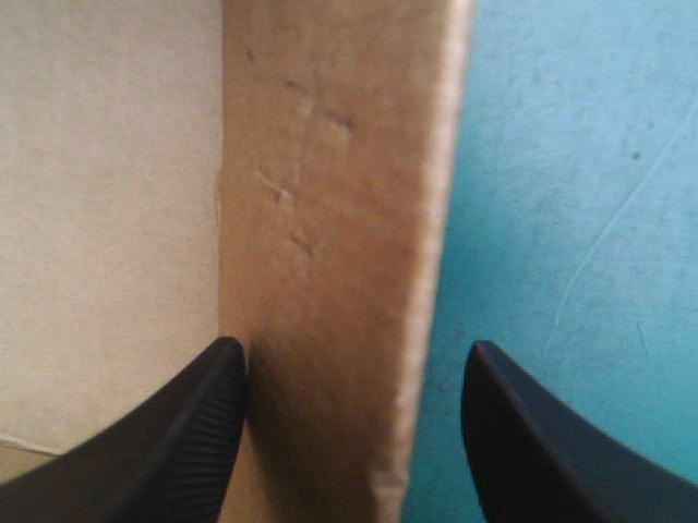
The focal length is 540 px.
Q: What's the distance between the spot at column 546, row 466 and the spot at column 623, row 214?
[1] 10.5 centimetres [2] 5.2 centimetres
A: [1]
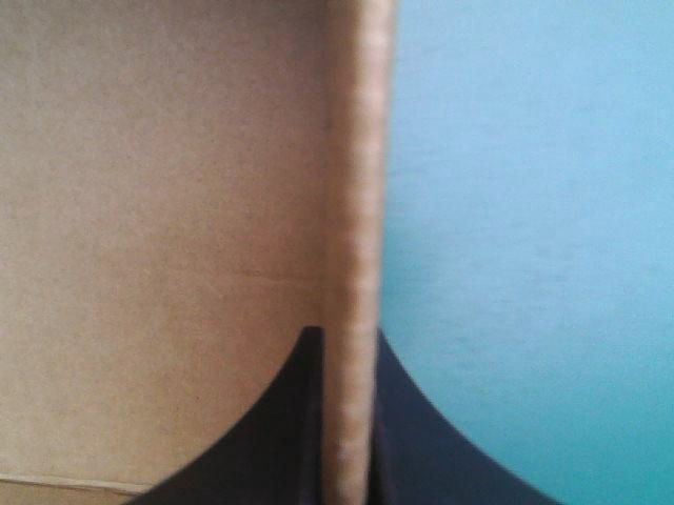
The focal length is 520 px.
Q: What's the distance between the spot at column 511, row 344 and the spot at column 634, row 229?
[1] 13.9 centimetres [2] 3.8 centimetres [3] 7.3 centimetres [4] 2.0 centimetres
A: [3]
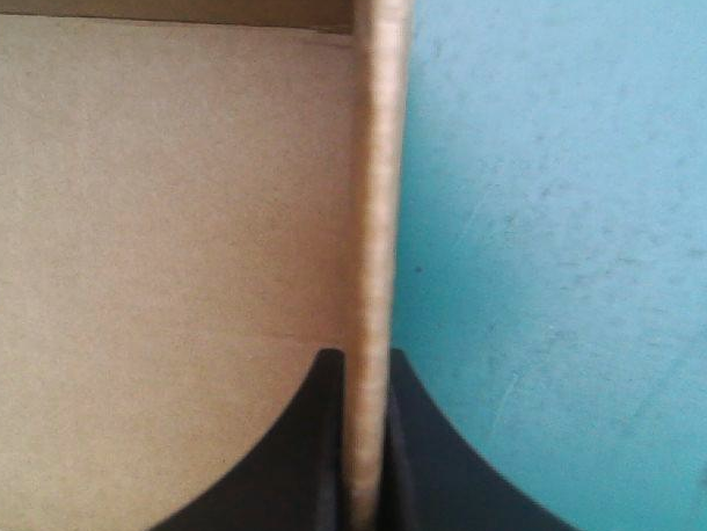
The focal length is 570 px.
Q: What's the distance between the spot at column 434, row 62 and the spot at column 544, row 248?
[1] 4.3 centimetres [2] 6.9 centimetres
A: [2]
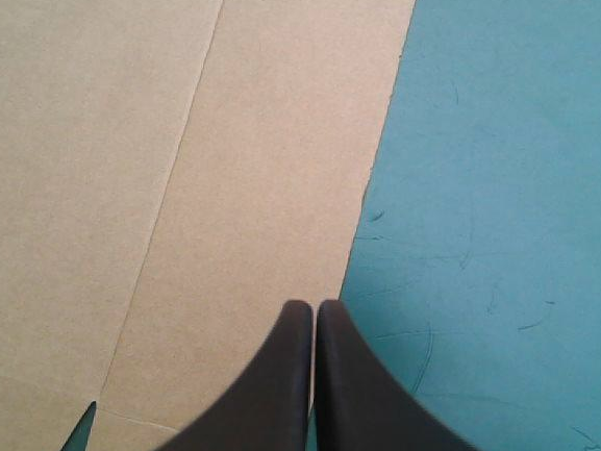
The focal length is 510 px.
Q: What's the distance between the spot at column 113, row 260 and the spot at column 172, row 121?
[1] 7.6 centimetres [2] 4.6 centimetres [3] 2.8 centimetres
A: [1]
